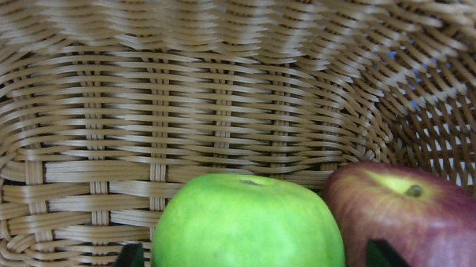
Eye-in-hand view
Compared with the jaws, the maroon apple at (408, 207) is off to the right.
